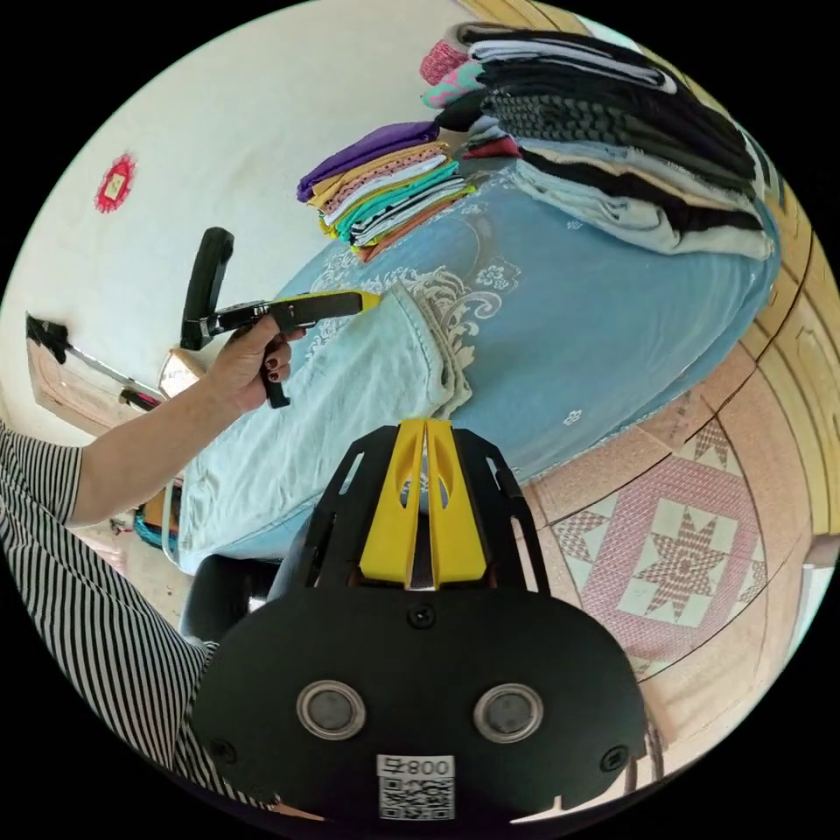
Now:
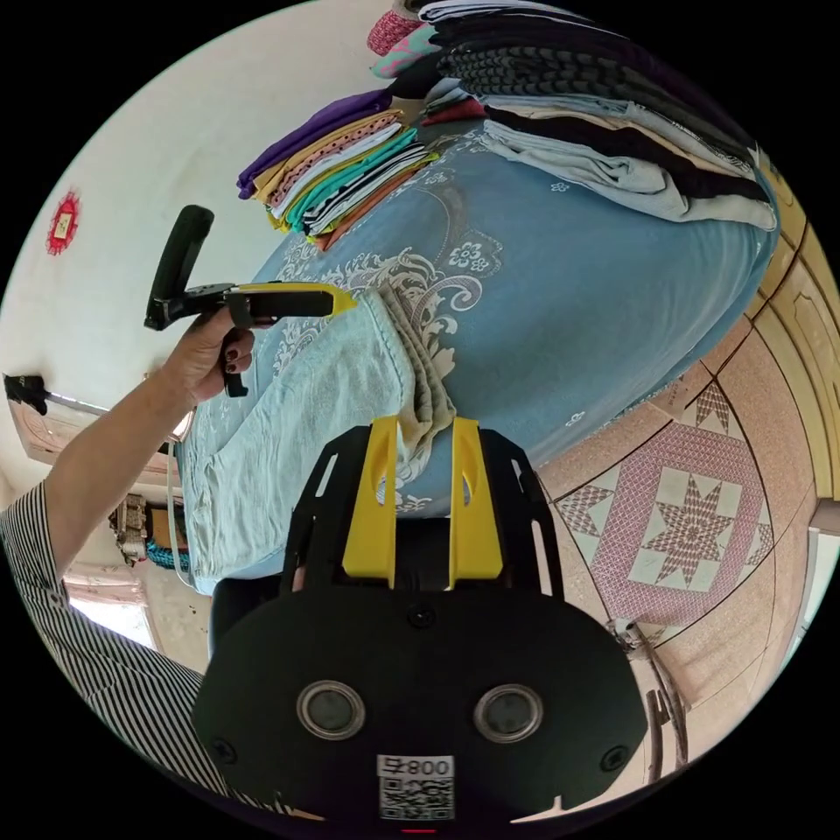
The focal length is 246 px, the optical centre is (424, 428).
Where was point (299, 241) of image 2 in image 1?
[341, 250]
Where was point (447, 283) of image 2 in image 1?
[473, 296]
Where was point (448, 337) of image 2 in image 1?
[470, 338]
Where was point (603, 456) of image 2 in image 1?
[602, 483]
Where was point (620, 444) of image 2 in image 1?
[619, 472]
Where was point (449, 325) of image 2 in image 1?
[471, 329]
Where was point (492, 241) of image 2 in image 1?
[512, 267]
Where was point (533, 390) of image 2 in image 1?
[537, 384]
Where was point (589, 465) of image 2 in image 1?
[587, 490]
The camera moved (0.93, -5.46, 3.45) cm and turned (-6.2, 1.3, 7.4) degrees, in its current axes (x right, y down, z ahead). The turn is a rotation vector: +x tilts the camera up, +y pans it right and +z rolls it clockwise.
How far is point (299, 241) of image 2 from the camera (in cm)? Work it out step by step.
In image 1: (341, 250)
Lens distortion: too large to triangulate
Depth ≈ 60.5 cm
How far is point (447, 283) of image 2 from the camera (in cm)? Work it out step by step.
In image 1: (473, 296)
Lens distortion: too large to triangulate
Depth ≈ 26.4 cm
